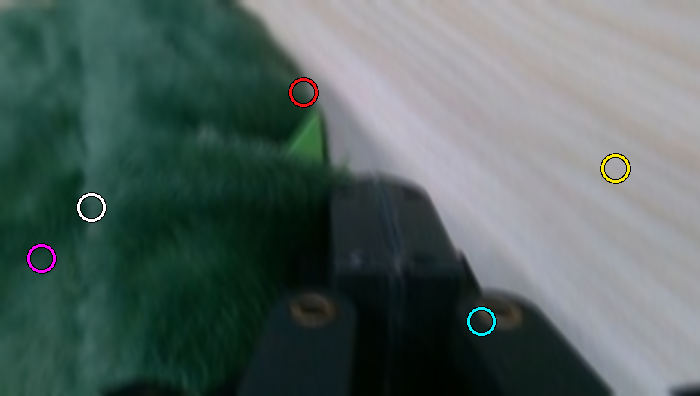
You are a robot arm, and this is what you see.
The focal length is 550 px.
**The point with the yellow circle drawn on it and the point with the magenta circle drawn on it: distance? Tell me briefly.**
Estimated: 13.9 cm.

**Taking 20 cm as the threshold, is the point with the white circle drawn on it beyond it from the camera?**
No.

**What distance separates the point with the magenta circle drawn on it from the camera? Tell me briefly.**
It's 9.3 cm away.

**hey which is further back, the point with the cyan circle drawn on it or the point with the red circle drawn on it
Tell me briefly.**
The point with the red circle drawn on it, it's more distant.

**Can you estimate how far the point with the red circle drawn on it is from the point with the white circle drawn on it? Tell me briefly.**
Best guess: 7.7 cm.

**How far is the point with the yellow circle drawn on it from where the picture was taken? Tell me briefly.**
15.0 cm from the camera.

